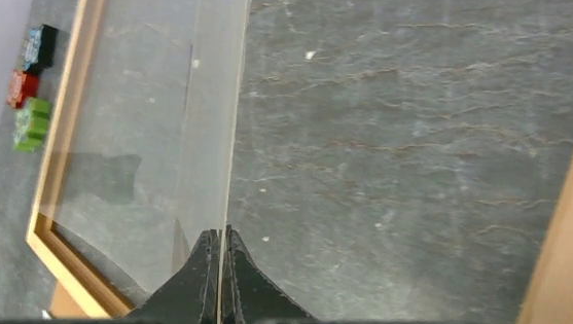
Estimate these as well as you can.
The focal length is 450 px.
estimated depth of point (122, 26)	385 mm.
point (227, 272) distance to camera	101 mm.
range to point (554, 56)	162 mm.
viewer distance to point (406, 227)	183 mm.
point (95, 111) depth (from camera)	398 mm.
point (33, 62) behind point (280, 158) (depth)	266 mm.
